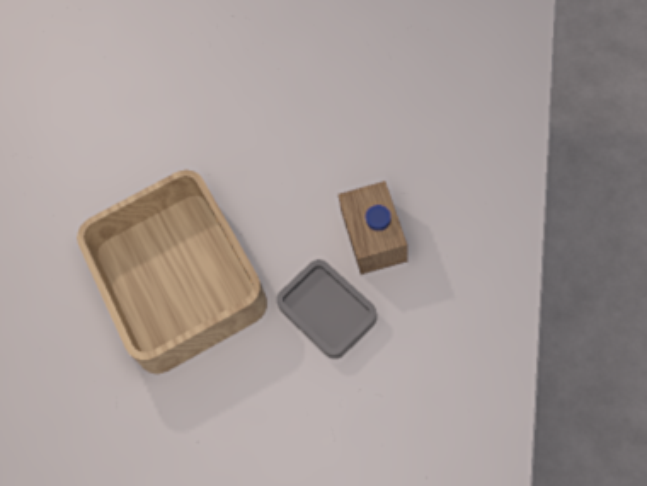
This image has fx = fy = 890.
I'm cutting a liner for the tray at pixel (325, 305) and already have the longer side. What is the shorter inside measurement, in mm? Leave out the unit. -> 55
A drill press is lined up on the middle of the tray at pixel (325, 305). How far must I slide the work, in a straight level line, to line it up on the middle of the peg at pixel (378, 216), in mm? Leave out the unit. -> 97
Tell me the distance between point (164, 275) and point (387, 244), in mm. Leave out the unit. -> 241
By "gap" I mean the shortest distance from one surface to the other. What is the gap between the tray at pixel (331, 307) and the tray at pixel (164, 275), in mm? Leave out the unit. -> 12
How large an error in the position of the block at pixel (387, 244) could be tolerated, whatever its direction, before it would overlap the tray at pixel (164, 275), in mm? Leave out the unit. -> 99
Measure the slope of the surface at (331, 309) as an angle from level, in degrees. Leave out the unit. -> 0
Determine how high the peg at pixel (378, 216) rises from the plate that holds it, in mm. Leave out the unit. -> 9
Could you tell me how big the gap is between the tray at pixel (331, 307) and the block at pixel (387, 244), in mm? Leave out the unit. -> 17
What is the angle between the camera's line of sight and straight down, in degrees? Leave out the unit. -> 25
